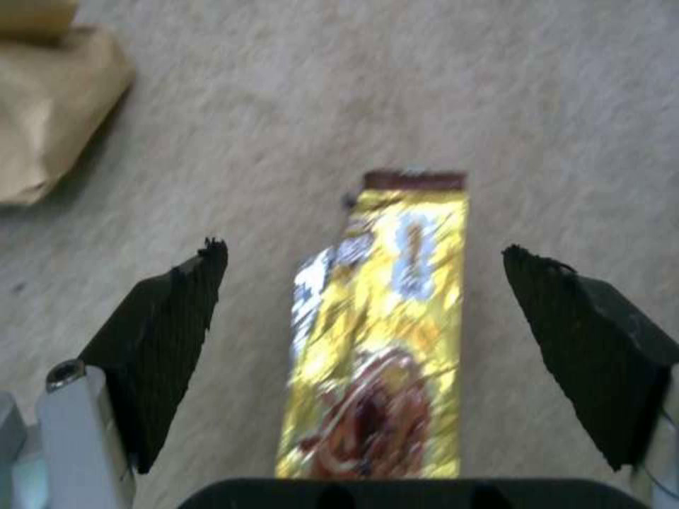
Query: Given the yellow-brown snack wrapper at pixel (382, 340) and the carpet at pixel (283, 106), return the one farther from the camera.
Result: The carpet
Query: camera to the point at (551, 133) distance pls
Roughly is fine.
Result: 8in
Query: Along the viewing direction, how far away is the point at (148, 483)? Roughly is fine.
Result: 6in
